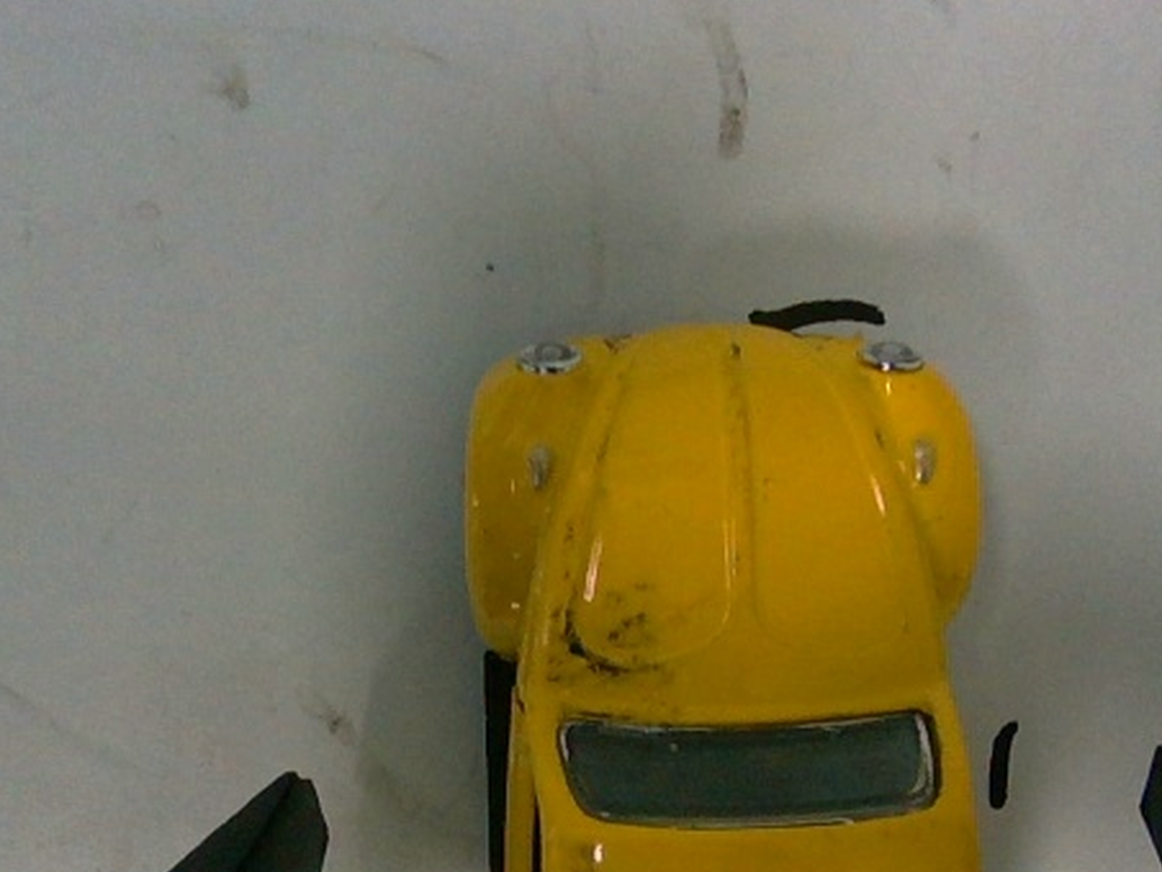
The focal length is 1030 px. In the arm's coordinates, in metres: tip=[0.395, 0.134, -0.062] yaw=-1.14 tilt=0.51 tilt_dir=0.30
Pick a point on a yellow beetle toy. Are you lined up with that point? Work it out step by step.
Yellow beetle toy: pixel (728, 698)
Where the gripper would land: (687, 782)
Gap right in the picture ~ 0.001 m
Gap up in the picture ~ 0.011 m
Picture right, in the arm's axes = (cos(yaw), sin(yaw)) = (cos(-1.14), sin(-1.14)) = (0.418, -0.909)
Picture up, in the arm's axes = (-sin(yaw), cos(yaw)) = (0.909, 0.418)
Move = gap right * picture right + gap up * picture up = 0.001 * (0.418, -0.909) + 0.011 * (0.909, 0.418) = (0.010, 0.004) m
Target = tip + move = (0.395, 0.134) + (0.010, 0.004) = (0.405, 0.138) m
Length of the move = sqrt(0.010**2 + 0.004**2) = 0.011 m
Lined up (within 0.02 m)? 0.011 < 0.02, so yes
